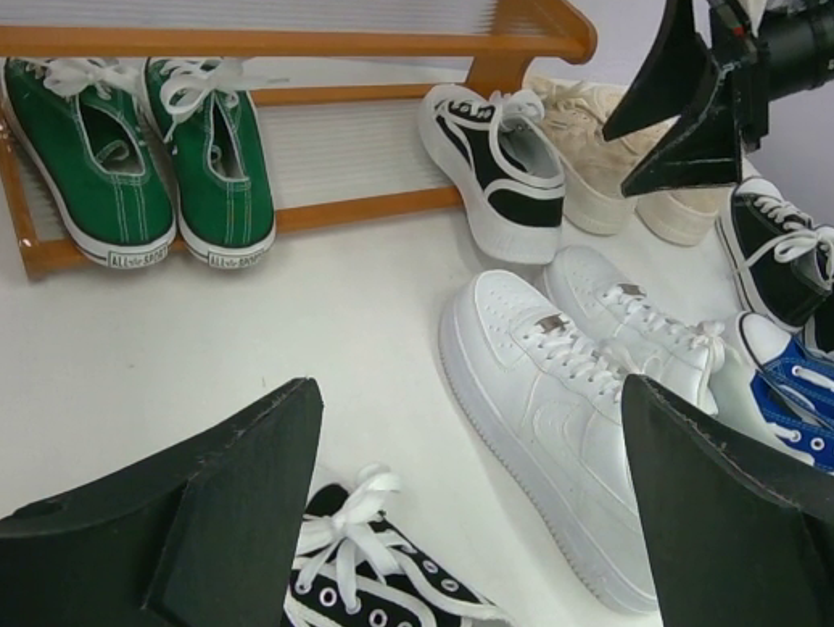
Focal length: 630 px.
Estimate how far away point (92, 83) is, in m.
0.429
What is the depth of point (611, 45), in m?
0.884
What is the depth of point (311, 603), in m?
0.316
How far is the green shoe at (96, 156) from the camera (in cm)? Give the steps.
True size ≈ 7.7 cm
Edge pixels: (41, 172), (145, 143)
Size in pixels = √((145 − 41)² + (172 − 143)²) = 108 px
Depth = focal length × true size ÷ size in pixels = 630 × 7.7 ÷ 108 = 44.9 cm
